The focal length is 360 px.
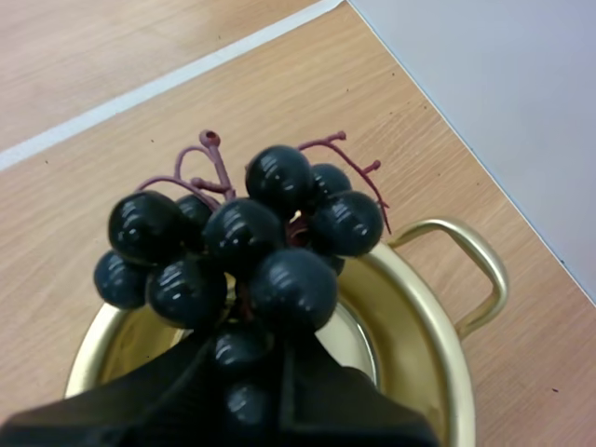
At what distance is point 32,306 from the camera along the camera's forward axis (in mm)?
212

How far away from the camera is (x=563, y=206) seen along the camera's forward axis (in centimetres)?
22.0

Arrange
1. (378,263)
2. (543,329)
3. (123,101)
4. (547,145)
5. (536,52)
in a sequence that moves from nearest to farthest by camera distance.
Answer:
(378,263) < (536,52) < (547,145) < (543,329) < (123,101)

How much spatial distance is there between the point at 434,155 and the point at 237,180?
0.468ft

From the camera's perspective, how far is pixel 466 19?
21.0 centimetres

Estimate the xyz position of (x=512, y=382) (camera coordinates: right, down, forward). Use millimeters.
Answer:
(132, 97, 222)

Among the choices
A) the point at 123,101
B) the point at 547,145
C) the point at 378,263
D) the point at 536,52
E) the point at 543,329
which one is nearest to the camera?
the point at 378,263

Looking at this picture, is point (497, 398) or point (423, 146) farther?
point (423, 146)

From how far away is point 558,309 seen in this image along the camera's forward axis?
236mm

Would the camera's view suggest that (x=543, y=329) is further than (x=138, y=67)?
No

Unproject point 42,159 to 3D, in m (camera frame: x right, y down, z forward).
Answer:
(-0.172, -0.045, 0.238)

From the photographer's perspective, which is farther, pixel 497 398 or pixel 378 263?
pixel 497 398

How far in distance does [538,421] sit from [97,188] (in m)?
0.314

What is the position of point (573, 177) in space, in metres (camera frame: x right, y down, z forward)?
(0.157, -0.029, 0.205)

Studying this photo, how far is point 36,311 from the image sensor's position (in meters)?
0.212

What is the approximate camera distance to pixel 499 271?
14.6 cm

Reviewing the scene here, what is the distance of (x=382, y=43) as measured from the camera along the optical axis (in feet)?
0.934

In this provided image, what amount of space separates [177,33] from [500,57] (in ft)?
0.740

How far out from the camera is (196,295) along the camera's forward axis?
9.1 cm

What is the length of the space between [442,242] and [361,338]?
0.284 feet

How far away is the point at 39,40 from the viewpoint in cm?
26.2

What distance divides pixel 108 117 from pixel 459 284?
265mm
